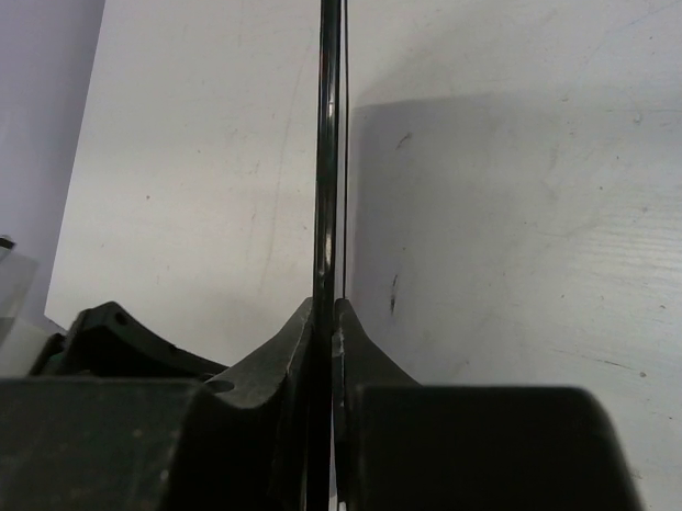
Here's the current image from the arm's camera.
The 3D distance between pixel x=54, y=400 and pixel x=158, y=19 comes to 66 centimetres.
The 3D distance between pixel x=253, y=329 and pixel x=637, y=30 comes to 34 centimetres.
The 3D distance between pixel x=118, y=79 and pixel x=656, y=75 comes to 64 centimetres.
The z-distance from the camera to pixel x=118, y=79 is 62 centimetres.
